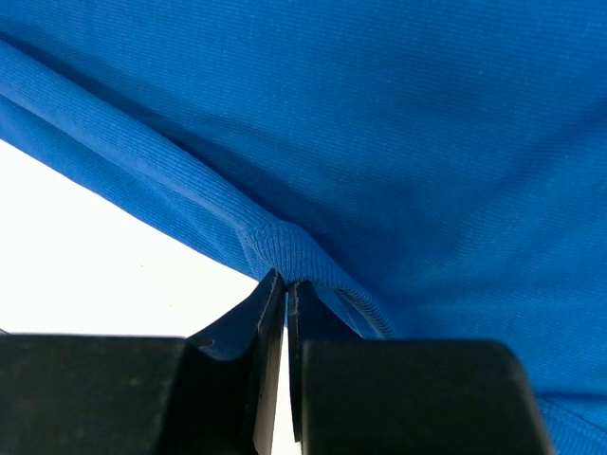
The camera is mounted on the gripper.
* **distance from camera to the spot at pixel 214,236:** 19.1 cm.
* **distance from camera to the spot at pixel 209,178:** 17.2 cm.
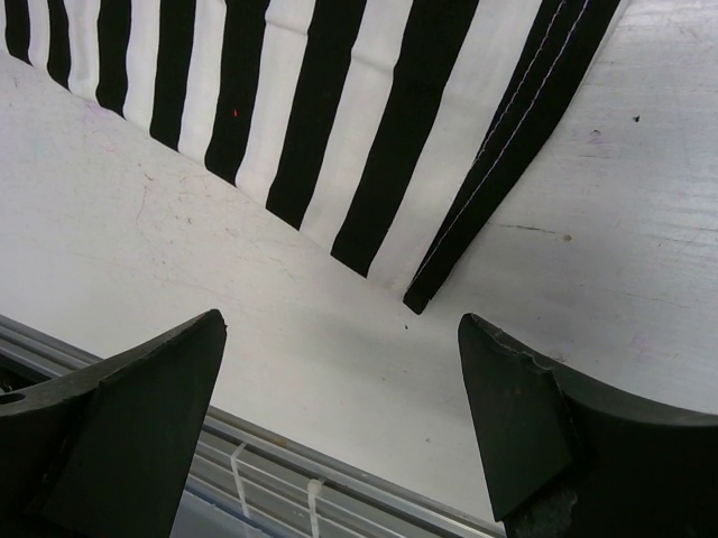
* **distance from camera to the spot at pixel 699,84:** 11.8 cm.
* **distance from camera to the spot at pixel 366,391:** 22.4 cm.
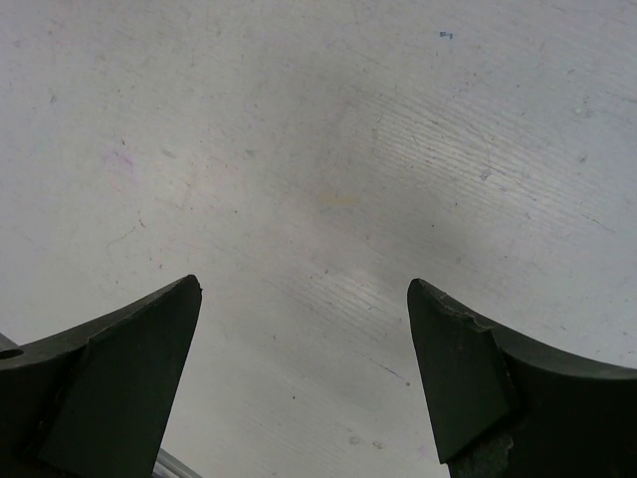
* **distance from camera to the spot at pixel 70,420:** 7.3 cm.
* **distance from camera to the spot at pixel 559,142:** 20.0 cm.
